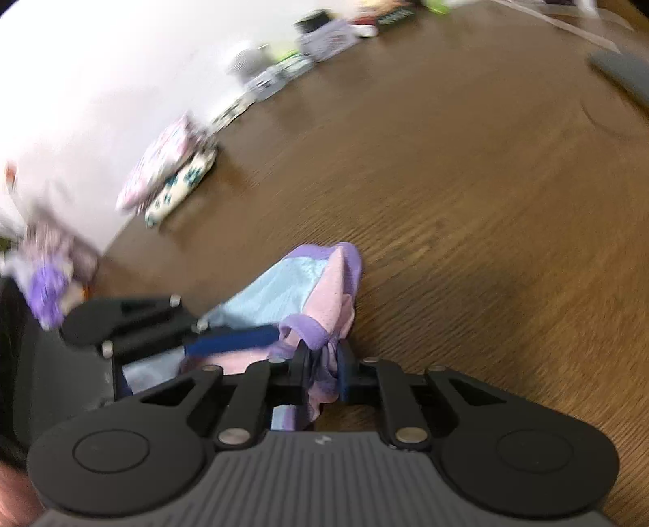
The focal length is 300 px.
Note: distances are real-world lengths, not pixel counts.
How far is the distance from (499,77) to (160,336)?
14.12 inches

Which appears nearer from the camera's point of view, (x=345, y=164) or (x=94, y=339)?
(x=94, y=339)

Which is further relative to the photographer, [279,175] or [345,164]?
[279,175]

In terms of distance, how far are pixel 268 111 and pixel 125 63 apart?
369 millimetres

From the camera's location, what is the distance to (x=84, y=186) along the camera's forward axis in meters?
0.57

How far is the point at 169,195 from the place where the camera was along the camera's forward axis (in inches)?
17.33

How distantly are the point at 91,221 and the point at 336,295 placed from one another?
80.4 cm

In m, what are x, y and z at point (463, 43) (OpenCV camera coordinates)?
(0.181, -0.303, 0.281)

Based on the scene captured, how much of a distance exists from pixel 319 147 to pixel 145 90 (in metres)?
0.50

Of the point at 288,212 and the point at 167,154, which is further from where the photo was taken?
the point at 167,154

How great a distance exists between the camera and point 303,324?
0.498 ft

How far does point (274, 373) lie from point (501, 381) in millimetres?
102

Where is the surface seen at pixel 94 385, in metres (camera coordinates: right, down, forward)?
(-0.127, 0.061, 0.124)

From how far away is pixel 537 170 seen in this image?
15.4 cm

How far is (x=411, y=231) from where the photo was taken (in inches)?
7.34

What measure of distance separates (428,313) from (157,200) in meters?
0.47

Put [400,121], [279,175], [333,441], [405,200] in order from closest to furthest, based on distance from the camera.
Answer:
[333,441], [405,200], [400,121], [279,175]

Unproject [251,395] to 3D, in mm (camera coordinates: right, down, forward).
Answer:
(-20, 33, 76)

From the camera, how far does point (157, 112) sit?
530mm

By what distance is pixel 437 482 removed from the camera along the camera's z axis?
3.9cm

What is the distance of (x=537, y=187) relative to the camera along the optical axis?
149mm

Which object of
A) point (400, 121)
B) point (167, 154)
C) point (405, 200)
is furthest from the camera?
point (167, 154)

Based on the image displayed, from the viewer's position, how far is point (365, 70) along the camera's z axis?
1.195 feet
